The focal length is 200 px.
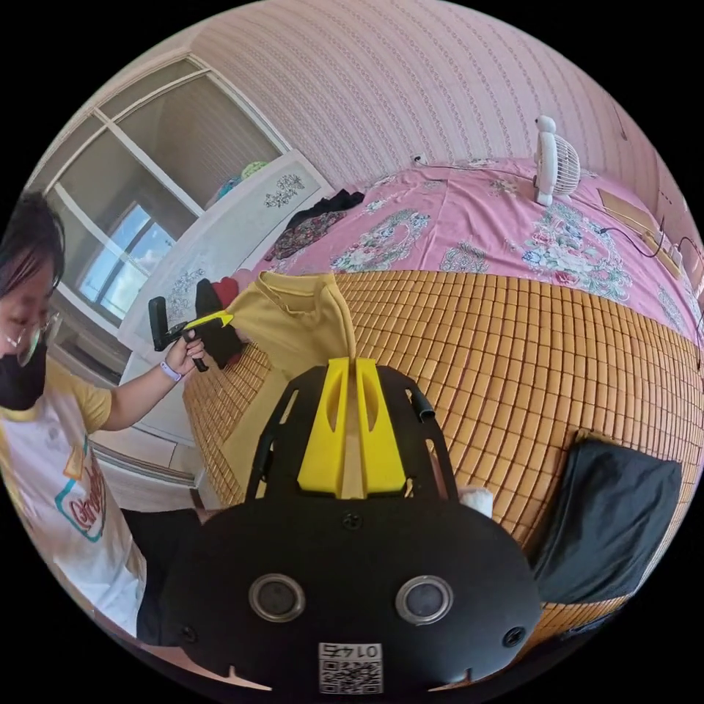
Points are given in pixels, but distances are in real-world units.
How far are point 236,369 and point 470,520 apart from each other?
734 millimetres

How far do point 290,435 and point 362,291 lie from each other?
471 mm

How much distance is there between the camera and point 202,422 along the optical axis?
61.4cm

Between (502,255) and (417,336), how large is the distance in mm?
274

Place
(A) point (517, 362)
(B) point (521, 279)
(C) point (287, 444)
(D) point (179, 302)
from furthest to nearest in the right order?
(D) point (179, 302) → (B) point (521, 279) → (A) point (517, 362) → (C) point (287, 444)

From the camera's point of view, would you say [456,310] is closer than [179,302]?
Yes

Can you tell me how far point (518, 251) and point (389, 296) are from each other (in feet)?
1.035

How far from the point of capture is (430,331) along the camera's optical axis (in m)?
0.347

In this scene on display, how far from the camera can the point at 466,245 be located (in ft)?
1.311

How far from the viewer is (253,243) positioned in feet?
3.446

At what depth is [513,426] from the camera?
0.707 feet

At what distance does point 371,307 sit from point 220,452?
56.7cm

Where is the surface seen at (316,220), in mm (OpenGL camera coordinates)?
(-176, 672, -852)

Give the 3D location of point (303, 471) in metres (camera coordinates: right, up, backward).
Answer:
(-0.016, -0.037, -0.061)

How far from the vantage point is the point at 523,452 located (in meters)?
0.193

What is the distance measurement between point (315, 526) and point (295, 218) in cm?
135.1

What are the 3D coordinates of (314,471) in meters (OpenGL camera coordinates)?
(-0.013, -0.037, -0.061)

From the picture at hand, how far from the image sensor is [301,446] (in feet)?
0.227

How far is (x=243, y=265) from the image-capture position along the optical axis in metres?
1.049

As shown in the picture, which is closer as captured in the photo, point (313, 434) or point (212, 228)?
point (313, 434)

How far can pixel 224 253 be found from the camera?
3.146 ft

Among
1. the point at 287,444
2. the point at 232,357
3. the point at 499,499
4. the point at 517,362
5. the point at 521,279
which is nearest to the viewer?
the point at 287,444

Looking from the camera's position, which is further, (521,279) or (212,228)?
(212,228)
